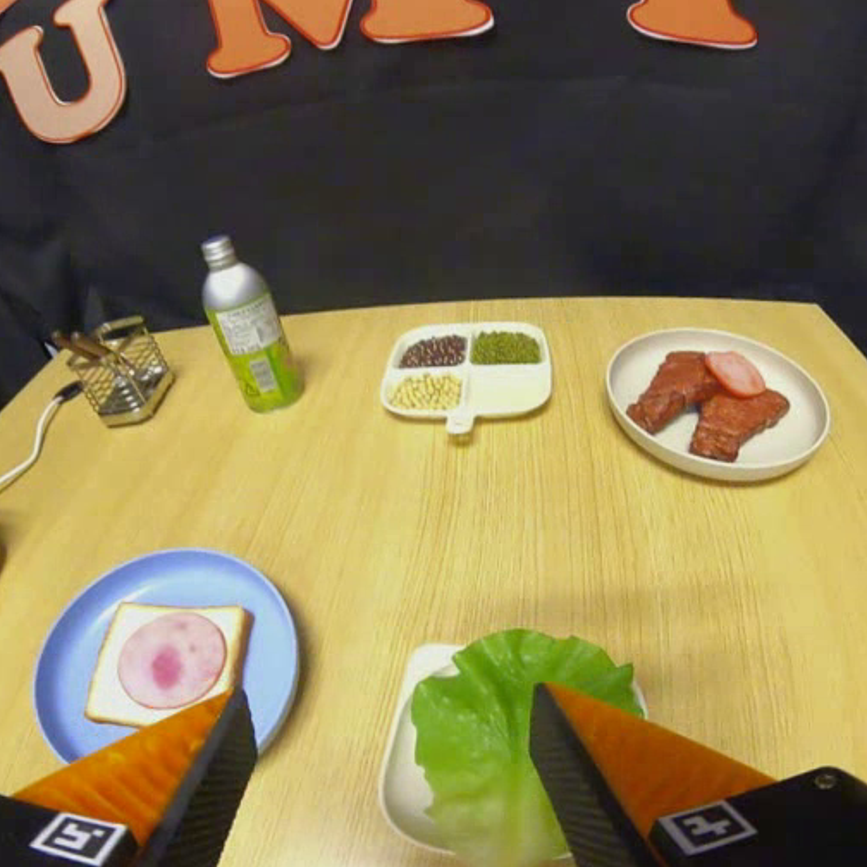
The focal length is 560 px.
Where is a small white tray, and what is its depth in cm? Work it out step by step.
Position in the image: (506, 389)
Edge pixels: (382, 378), (551, 378)
Span in pixels = 551 - 382 = 169 px
True span: about 15.7 cm
Depth = focal length * true span / span in pixels = 560 * 15.7 / 169 = 52.0 cm
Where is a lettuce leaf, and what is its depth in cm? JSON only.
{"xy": [491, 814], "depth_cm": 20.0}
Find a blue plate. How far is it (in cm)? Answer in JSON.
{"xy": [171, 578], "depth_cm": 38.8}
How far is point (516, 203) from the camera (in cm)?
58.0
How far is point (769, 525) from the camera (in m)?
0.328
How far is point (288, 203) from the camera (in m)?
0.666
